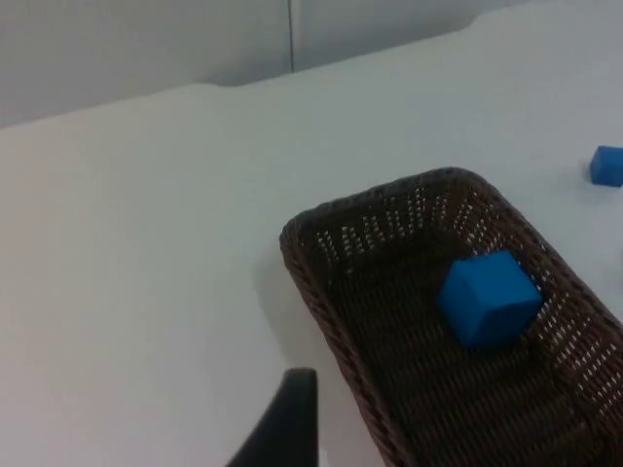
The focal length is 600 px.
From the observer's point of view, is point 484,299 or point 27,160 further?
point 27,160

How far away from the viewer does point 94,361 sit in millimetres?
481

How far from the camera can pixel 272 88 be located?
2.473 ft

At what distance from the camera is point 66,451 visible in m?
0.429

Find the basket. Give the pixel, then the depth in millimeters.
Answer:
(326, 322), 428 millimeters

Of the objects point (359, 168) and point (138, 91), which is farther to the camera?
point (138, 91)

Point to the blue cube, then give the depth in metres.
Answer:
[487,299], 0.442 metres

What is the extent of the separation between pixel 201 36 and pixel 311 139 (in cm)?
18.8

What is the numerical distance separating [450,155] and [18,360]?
465 mm

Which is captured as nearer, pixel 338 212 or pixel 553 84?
pixel 338 212

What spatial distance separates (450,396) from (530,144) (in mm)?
346

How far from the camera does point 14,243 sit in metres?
0.570

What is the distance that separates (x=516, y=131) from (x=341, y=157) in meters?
0.207

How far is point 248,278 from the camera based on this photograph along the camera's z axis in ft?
1.766

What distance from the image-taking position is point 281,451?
113 mm

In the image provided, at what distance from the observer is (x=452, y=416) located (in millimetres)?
440

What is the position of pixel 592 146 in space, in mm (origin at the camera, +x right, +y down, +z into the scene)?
(308, -109, 670)

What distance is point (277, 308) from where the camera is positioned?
51.5 cm

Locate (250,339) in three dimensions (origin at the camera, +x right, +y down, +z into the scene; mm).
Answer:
(-53, 79, 494)
